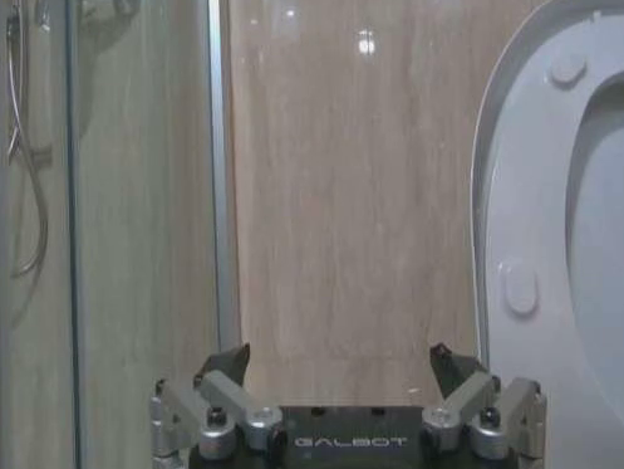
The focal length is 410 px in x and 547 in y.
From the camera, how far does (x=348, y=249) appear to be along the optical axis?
0.784m

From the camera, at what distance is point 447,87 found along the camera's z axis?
76.0 cm

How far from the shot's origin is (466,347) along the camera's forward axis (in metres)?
0.722

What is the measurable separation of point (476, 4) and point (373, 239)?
389mm

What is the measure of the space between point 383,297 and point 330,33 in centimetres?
41.0

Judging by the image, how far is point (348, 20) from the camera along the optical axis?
2.669 feet

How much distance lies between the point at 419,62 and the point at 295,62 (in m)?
0.249

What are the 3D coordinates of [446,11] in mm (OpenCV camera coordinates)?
(258, -320, 770)

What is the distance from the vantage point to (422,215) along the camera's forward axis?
756 millimetres

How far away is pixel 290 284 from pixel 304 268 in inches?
1.45

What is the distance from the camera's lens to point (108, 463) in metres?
0.472

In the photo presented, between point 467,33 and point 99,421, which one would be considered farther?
point 467,33

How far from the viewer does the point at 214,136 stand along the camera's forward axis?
31.07 inches

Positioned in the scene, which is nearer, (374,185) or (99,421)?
(99,421)

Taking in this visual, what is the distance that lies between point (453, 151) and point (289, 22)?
1.276 ft

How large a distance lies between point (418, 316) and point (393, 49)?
1.275 feet

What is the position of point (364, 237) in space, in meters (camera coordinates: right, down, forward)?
(0.101, 0.005, 0.779)

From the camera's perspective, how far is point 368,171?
0.785 m

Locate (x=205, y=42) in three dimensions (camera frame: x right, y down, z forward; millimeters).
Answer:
(-214, -288, 819)

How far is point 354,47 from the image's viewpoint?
0.807m

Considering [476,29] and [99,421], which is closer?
[99,421]
